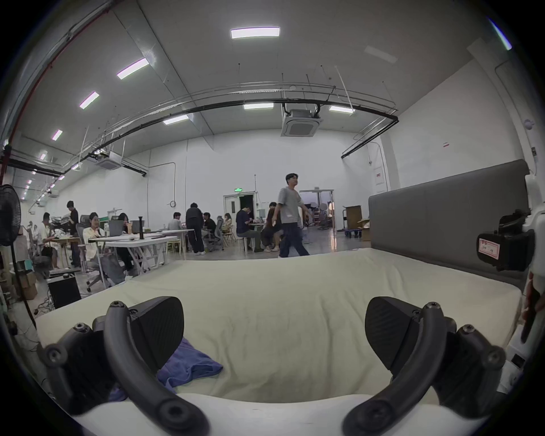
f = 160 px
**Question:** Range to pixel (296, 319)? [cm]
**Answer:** ~47.9 cm

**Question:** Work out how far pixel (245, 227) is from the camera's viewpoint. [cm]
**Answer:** ~419.8 cm

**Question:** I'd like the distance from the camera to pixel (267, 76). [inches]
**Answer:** ~148.0 in

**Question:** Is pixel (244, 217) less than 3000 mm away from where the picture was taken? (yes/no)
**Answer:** No

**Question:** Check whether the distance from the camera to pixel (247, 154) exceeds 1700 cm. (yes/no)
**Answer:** No

